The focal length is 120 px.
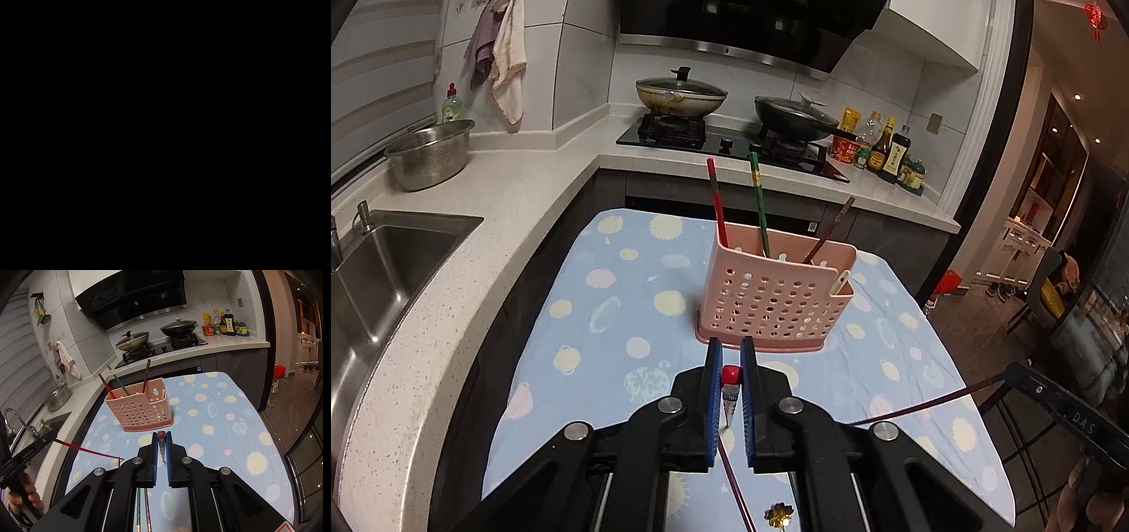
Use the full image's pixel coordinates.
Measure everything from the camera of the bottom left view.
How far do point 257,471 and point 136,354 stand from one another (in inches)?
43.07

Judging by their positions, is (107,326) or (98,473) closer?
(98,473)

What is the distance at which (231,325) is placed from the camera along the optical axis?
2.690 ft

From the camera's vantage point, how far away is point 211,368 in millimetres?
828

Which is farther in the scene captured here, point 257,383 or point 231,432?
point 257,383

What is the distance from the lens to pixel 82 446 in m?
0.429

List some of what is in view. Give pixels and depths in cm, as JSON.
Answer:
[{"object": "maroon chopstick", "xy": [161, 443], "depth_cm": 12.0}]

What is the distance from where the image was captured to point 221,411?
38.2cm

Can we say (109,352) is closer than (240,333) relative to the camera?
No

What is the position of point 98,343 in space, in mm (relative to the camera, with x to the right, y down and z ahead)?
(-612, -600, 983)

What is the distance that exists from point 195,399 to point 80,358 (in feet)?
2.887

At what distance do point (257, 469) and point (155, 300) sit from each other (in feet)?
4.349

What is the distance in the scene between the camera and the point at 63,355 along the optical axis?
2.264ft

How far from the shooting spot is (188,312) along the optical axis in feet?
3.337

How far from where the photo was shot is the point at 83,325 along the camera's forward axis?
2.464ft

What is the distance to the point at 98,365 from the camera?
962 mm

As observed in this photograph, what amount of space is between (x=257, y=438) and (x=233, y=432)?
3.12 inches

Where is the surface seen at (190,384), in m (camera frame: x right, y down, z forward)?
(0.126, -0.091, 0.539)
